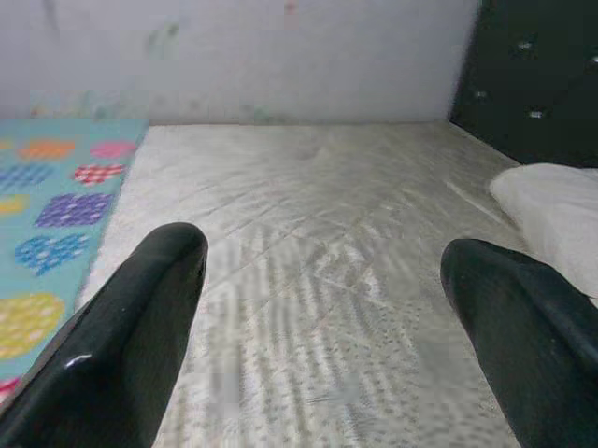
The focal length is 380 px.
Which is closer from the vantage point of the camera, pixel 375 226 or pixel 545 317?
pixel 545 317

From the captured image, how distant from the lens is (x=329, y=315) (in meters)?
0.644

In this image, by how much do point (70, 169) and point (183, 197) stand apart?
342 millimetres

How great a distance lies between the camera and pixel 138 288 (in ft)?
0.230

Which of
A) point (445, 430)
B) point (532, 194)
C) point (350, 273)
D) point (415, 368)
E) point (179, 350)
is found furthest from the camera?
point (532, 194)

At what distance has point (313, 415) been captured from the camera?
495mm

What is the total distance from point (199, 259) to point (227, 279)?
625 millimetres

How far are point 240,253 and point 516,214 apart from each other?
2.164ft

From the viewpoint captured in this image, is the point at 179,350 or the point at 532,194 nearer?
the point at 179,350

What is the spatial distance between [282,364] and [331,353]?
0.252 feet

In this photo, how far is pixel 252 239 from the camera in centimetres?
81.7

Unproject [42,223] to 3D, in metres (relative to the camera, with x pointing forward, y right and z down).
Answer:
(0.805, -0.550, -0.005)

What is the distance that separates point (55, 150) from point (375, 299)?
998mm

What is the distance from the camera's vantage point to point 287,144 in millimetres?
1290

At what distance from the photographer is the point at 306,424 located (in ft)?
1.591

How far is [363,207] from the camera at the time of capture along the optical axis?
0.965 m

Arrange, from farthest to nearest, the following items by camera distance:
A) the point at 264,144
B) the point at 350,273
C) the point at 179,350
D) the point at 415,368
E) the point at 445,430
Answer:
the point at 264,144, the point at 350,273, the point at 415,368, the point at 445,430, the point at 179,350

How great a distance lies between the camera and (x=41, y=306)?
62.2 centimetres

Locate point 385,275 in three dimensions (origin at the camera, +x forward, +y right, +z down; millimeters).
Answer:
(743, 163, 98)

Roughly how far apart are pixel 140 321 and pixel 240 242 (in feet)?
2.447

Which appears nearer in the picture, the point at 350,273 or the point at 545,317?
the point at 545,317

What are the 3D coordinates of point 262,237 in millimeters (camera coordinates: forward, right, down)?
(822, -86, 26)

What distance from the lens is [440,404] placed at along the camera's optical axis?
519 millimetres
